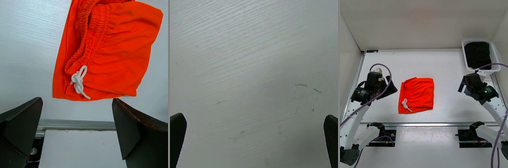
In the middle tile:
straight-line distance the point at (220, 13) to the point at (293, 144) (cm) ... 19.9
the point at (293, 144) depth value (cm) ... 31.4
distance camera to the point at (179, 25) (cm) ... 31.9
